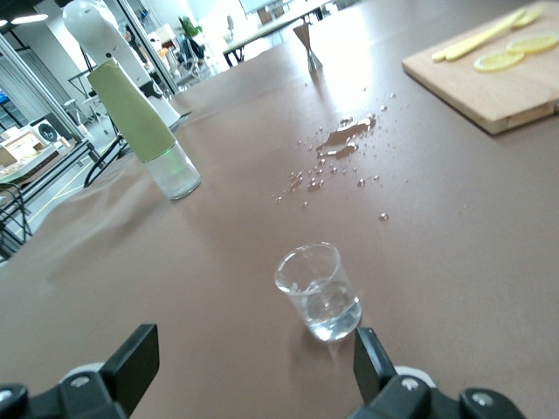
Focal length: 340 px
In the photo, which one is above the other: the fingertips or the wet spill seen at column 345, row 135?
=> the wet spill seen at column 345, row 135
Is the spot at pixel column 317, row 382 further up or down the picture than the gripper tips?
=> down
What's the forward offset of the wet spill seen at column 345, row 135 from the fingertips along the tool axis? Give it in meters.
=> 0.371 m
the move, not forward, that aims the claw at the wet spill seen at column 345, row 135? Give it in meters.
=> right by 0.112 m, up by 0.133 m
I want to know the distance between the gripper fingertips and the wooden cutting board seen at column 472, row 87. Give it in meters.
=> 0.423 m
